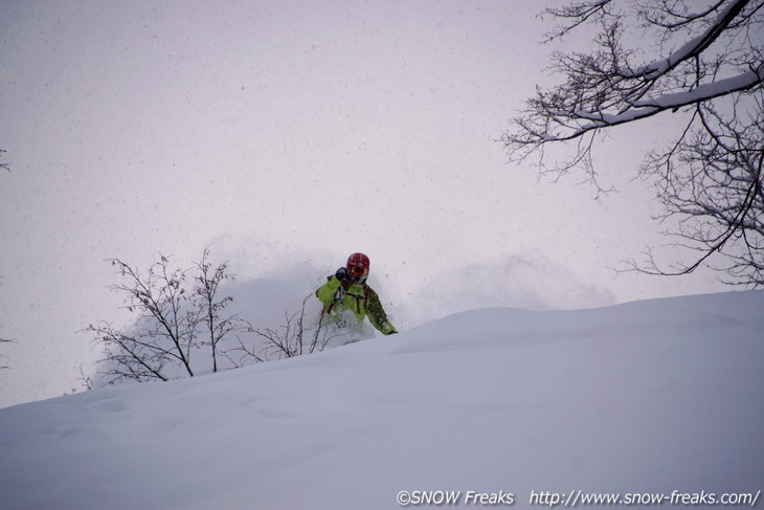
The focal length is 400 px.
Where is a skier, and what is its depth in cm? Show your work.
Location: (353, 297)
Opposite edges: (337, 269), (384, 334)
Size in the image = √((384 − 337)² + (334 − 269)²) = 80 px
Actual size ≈ 79.6 cm
Distance from the camera = focal length × actual size / size in the image = 400 × 79.6 / 80 = 398.0 cm
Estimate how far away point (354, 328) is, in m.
4.122
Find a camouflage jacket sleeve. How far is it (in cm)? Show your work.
Location: (378, 314)
Opposite edges: (368, 288), (387, 334)
Size in the image = √((387 − 368)² + (334 − 288)²) = 50 px
Actual size ≈ 49.6 cm
Distance from the camera = focal length × actual size / size in the image = 400 × 49.6 / 50 = 396.8 cm
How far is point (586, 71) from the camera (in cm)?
257.0
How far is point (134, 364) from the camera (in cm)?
353.7
